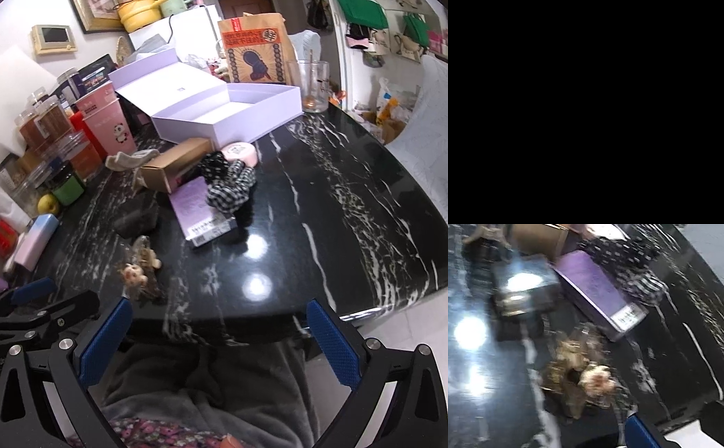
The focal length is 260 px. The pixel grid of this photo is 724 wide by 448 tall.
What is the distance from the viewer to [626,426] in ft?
0.375

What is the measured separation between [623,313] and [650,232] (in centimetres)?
23.9

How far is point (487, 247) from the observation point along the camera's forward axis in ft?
0.753

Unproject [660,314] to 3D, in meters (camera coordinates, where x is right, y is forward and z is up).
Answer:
(0.080, 0.268, 0.023)

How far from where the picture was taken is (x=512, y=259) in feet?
0.590

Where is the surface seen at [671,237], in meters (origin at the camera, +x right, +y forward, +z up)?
(0.160, 0.419, 0.170)

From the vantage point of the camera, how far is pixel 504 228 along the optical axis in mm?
212

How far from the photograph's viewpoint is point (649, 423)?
0.342 ft

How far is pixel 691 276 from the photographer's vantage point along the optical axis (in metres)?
0.357

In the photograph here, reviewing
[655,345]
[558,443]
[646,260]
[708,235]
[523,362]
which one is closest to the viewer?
[558,443]

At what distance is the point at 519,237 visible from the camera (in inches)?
8.08

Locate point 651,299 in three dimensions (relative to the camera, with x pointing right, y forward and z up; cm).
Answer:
(5.8, 21.5, 3.1)

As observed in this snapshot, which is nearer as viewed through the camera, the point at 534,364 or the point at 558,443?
the point at 558,443

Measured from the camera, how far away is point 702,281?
364mm

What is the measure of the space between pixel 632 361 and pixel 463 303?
14.6cm

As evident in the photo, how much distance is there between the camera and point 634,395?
197 millimetres

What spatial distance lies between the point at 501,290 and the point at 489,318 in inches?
1.24

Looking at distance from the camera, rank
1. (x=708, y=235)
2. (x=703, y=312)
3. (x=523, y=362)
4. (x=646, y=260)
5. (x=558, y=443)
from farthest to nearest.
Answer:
1. (x=708, y=235)
2. (x=703, y=312)
3. (x=646, y=260)
4. (x=523, y=362)
5. (x=558, y=443)

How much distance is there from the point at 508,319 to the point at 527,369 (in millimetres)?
44

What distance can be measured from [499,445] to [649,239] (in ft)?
1.146

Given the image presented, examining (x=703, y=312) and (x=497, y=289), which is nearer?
(x=497, y=289)

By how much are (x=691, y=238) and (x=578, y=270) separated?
33.37 inches

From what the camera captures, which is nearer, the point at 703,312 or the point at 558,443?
the point at 558,443
